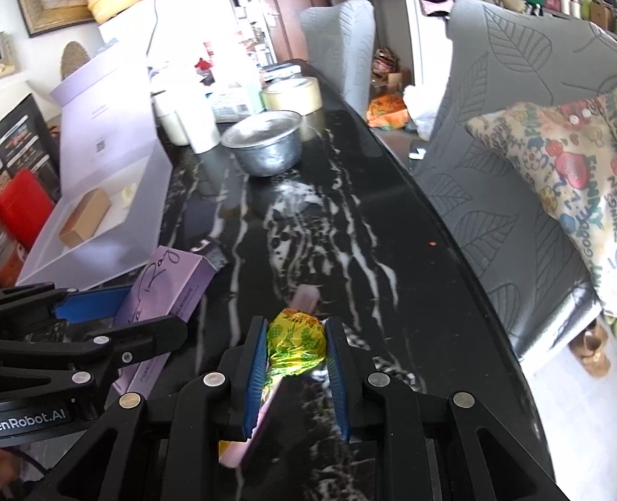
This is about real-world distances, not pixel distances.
how far apart the point at (x=159, y=95) and the point at (x=88, y=312)
=> 41.5 cm
how far apart the yellow-wrapped lollipop at (x=295, y=343) and the point at (x=295, y=32)
=> 405.3 cm
how far apart the point at (x=436, y=315) and the point at (x=435, y=151)
=> 36.2 cm
how far apart the point at (x=304, y=173) and the point at (x=457, y=316)
=> 22.5 cm
Nearer to camera: the point at (x=304, y=173), or the yellow-wrapped lollipop at (x=295, y=343)?
=> the yellow-wrapped lollipop at (x=295, y=343)
In this picture, how far from the camera is the point at (x=88, y=312)?
=> 13.0 cm
From where the camera stands, is the point at (x=159, y=95) or the point at (x=457, y=316) closer?
=> the point at (x=457, y=316)
